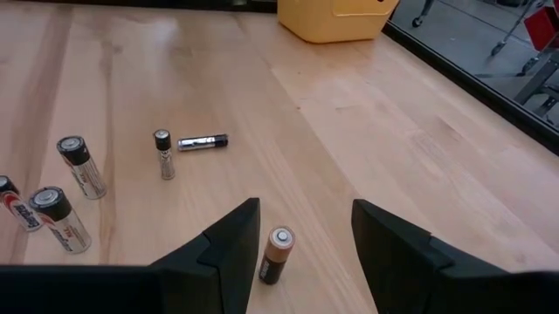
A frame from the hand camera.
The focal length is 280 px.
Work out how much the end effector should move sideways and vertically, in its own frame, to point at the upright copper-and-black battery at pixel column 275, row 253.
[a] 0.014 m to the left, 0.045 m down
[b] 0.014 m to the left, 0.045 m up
a

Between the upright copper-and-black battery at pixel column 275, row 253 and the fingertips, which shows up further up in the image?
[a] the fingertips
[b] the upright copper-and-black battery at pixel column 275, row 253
a

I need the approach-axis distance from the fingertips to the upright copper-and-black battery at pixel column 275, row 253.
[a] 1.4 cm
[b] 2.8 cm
b

